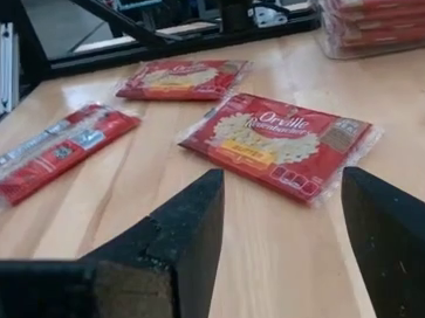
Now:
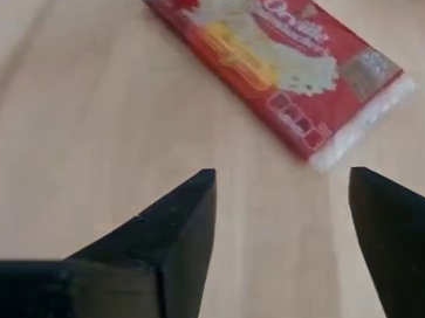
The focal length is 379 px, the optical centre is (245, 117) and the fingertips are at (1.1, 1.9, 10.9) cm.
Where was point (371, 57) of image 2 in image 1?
[343, 123]
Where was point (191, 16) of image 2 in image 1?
[210, 142]
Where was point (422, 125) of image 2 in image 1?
[400, 155]
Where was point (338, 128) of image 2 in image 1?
[328, 175]
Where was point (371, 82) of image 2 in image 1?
[347, 138]
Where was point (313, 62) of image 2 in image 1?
[299, 141]
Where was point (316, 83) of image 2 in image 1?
[304, 152]
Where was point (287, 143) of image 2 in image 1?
[289, 196]
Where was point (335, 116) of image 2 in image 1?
[323, 168]
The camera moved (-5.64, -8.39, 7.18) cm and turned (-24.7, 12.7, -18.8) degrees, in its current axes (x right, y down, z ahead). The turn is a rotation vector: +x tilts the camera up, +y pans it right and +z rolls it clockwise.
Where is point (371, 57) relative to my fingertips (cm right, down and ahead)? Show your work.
Match in image 1: (343, 123)
Lens distortion: small
With the camera's turn undone = (343, 123) rotated by (24.7, -12.7, 18.8) degrees = (281, -25)
Disparity in x = 281 - 371 = -90 px
Pixels from centre = 281 - 245 = 36 px
Depth = (focal length * move right - pixels from centre * move ahead) / disparity = (379 * (-5.64) - 36 * 7.18) / (-90) = (-2137.56 - 258.48) / (-90) = -2396.04 / (-90) = 26.6 cm
Right of the camera = (x - centre x) * depth / focal length = (371 - 245) * 26.6 / 379 = 8.8 cm
Down from the camera = (y - centre y) * depth / focal length = (57 - 117) * 26.6 / 379 = -4.2 cm
From the fingertips = (right, down, depth) - fingertips = (8.8, -4.2, 26.6) - (1.1, 1.9, 10.9) = (7.7, -6.1, 15.7) cm
If I closed now, would that point be between the fingertips? no
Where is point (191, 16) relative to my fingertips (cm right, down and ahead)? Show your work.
Match in image 1: (210, 142)
Lens distortion: small
With the camera's turn undone = (210, 142) rotated by (24.7, -12.7, 18.8) degrees = (138, -59)
Disparity in y = -59 - 16 = -75 px
Pixels from centre = -59 - 117 = -176 px
Depth = (focal length * move down - pixels from centre * move ahead) / disparity = (379 * (-8.39) - (-176) * 7.18) / (-75) = (-3179.81 - (-1263.68)) / (-75) = -1916.13 / (-75) = 25.5 cm
Right of the camera = (x - centre x) * depth / focal length = (191 - 245) * 25.5 / 379 = -3.6 cm
Down from the camera = (y - centre y) * depth / focal length = (16 - 117) * 25.5 / 379 = -6.8 cm
From the fingertips = (right, down, depth) - fingertips = (-3.6, -6.8, 25.5) - (1.1, 1.9, 10.9) = (-4.7, -8.7, 14.6) cm
If I closed now, would that point be between the fingertips? no
